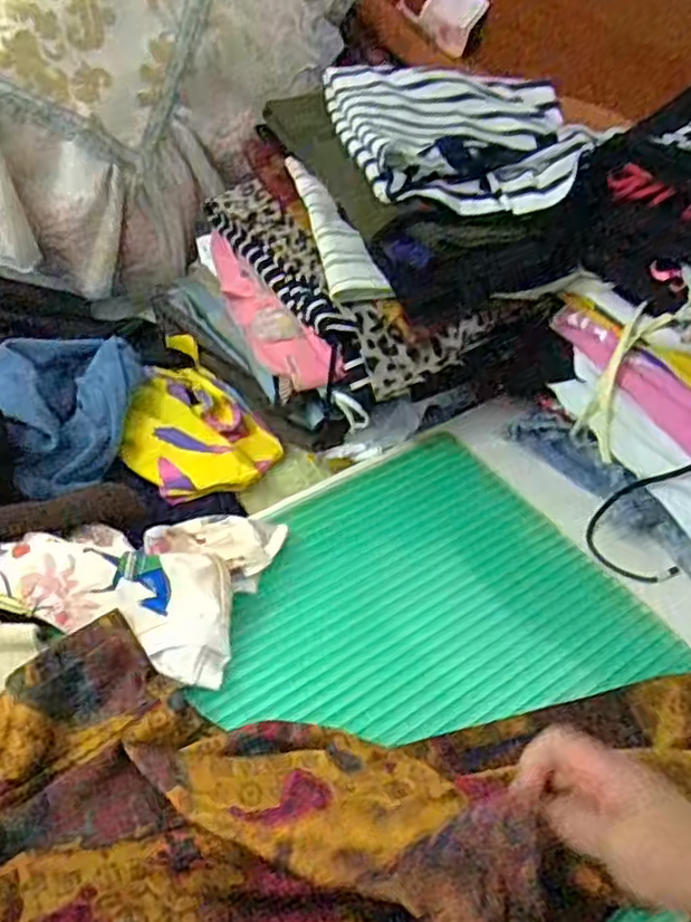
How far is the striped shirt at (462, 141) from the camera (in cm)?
73.7
